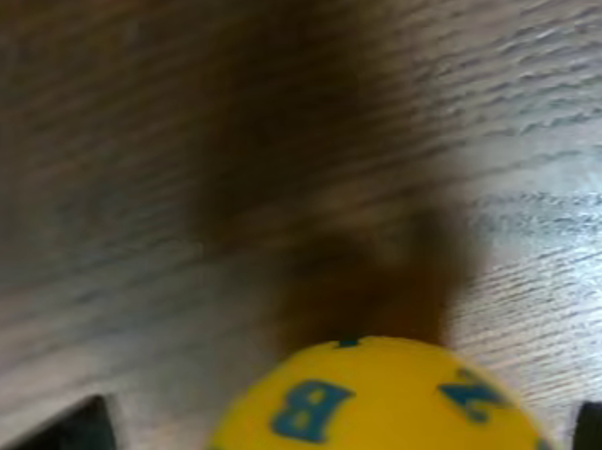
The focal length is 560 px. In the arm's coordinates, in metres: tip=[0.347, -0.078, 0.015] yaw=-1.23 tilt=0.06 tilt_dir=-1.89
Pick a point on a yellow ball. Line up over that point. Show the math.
Yellow ball: pixel (377, 440)
Going straight down, the gripper lands at: (345, 333)
Offset right in the image ≈ 0.003 m
Offset up in the image ≈ 0.015 m, ignoring height (the point only appears below the landing spot because of the viewpoint)
Image right, in the arm's axes = (cos(yaw), sin(yaw)) = (cos(-1.23), sin(-1.23)) = (0.334, -0.942)
Image up, in the arm's axes = (-sin(yaw), cos(yaw)) = (0.942, 0.334)
Move = offset right * image right + offset up * image up = 0.003 * (0.334, -0.942) + 0.015 * (0.942, 0.334) = (0.015, 0.002) m
Goal = tip + move = (0.347, -0.078) + (0.015, 0.002) = (0.362, -0.076) m
Distance to move = sqrt(0.015^2 + 0.002^2) = 0.015 m
Lined up before the move (within 0.02 m)? 0.015 < 0.02, so yes
